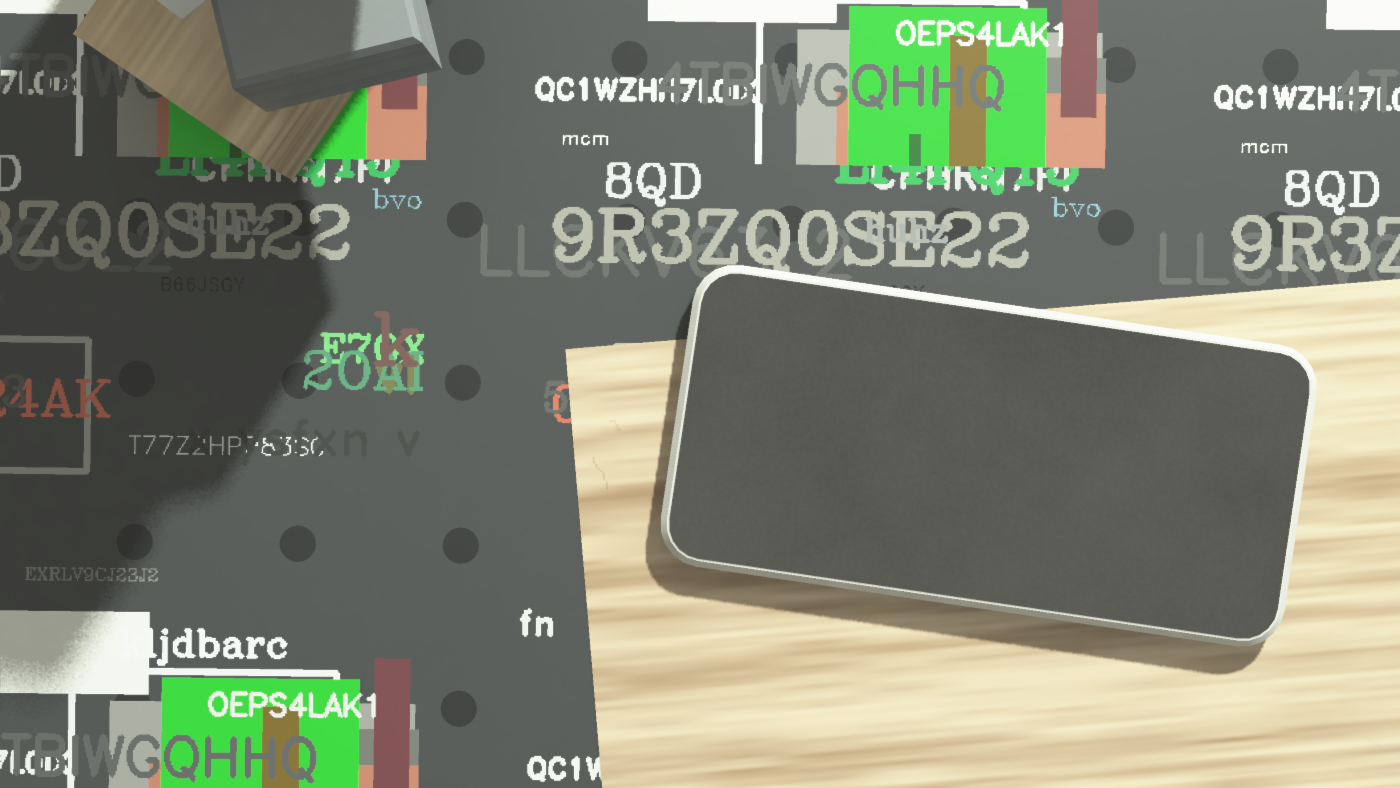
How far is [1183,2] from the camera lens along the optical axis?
592 mm

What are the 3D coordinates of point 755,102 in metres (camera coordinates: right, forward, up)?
(0.013, 0.591, 0.069)

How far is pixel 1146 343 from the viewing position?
1.912 feet

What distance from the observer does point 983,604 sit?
0.583 m

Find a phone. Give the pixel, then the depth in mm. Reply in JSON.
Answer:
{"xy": [988, 455], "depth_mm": 583}

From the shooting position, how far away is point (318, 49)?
0.502 meters

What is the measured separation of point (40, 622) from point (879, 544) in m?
0.199

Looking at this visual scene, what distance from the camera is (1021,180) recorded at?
59.1 cm

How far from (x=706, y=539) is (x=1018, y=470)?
7.4cm

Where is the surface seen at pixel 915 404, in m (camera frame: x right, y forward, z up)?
(0.050, 0.583, -0.002)

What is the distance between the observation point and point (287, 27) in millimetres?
502

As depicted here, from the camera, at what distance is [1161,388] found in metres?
0.583

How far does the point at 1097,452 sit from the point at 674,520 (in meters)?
0.100

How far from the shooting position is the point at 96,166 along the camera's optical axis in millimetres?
591

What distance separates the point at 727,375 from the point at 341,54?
129 millimetres
